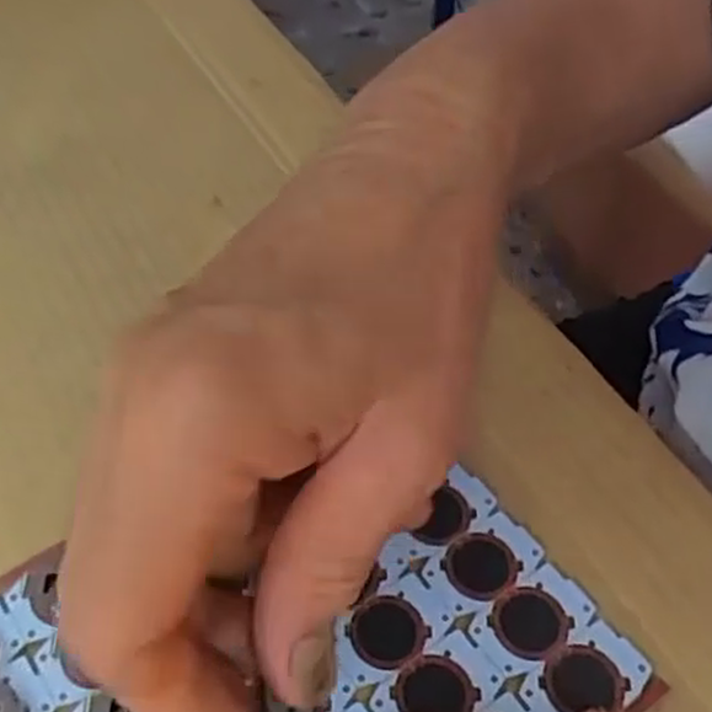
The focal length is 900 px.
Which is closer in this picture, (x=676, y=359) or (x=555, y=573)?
(x=555, y=573)

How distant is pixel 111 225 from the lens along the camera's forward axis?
320 mm

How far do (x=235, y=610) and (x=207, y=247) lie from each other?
14.3 cm

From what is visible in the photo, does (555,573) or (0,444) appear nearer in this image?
(555,573)

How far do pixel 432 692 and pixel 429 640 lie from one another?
0.041ft

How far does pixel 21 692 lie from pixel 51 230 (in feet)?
0.540

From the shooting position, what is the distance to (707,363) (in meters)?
0.288

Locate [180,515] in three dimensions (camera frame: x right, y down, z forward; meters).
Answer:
(-0.031, 0.028, 0.161)

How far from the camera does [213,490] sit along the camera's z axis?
0.161 m

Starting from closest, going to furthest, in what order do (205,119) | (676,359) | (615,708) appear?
(615,708)
(676,359)
(205,119)

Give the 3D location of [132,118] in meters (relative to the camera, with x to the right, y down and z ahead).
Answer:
(-0.090, -0.095, 0.355)

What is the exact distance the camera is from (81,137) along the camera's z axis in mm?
347

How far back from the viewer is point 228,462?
161mm

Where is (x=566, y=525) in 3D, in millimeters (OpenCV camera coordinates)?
(56, 45, 245)

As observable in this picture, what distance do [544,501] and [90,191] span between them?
19.7 centimetres

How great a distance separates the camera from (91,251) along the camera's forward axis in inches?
12.24

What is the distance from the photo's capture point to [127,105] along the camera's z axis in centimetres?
35.9

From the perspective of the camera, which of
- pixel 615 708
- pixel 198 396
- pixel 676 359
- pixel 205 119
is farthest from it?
pixel 205 119

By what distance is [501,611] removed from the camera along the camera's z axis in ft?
0.749

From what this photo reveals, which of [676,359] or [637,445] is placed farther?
[676,359]

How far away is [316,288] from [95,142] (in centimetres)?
21.1

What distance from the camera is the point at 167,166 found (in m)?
0.335

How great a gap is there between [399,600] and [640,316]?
353 millimetres
